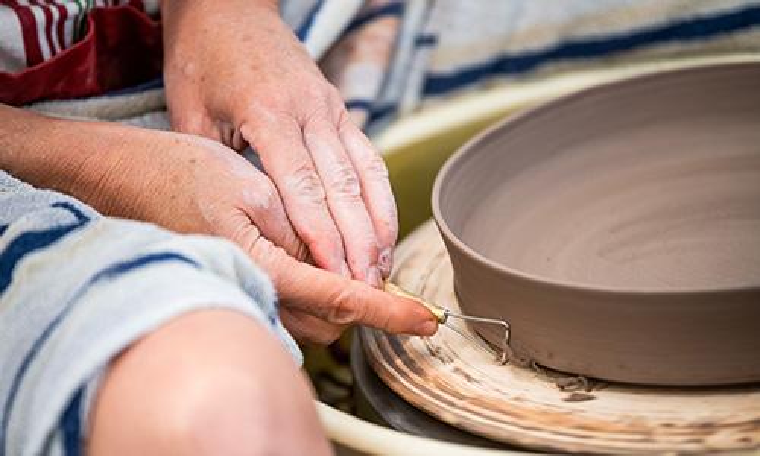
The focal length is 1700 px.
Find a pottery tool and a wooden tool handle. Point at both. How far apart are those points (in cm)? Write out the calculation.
Pottery tool: at (450, 313), depth ≈ 77.7 cm
Wooden tool handle: at (429, 306), depth ≈ 76.8 cm
Difference in the image plane ≈ 1.1 cm
Depth difference = 77.7 - 76.8 = 0.9 cm
Total distance = √(difference in the image plane² + depth difference²) = √(1.1² + 0.9²) = 1.4 cm
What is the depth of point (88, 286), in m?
0.64
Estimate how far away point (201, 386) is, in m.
0.59
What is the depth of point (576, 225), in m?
0.89
